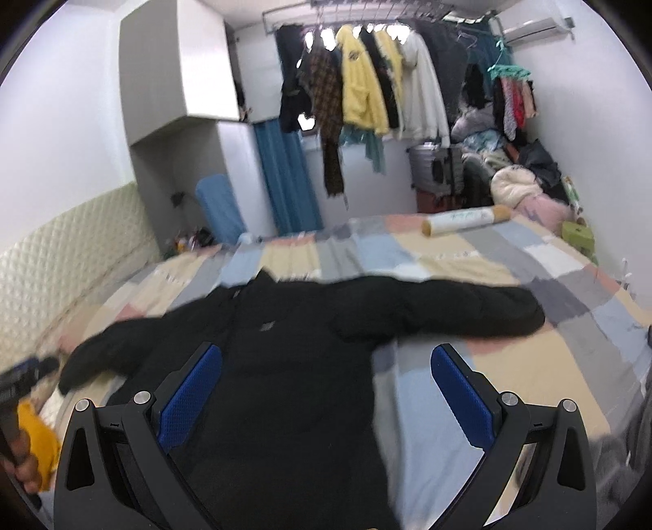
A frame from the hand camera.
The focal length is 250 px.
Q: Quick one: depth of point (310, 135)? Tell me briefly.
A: Point (310, 135) lies at roughly 200.7 cm from the camera.
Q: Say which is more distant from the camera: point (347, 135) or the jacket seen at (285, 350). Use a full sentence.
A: Of point (347, 135) and the jacket seen at (285, 350), the more distant from the viewpoint is point (347, 135).
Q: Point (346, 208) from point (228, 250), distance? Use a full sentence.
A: The actual distance between point (346, 208) and point (228, 250) is close to 149.7 cm.
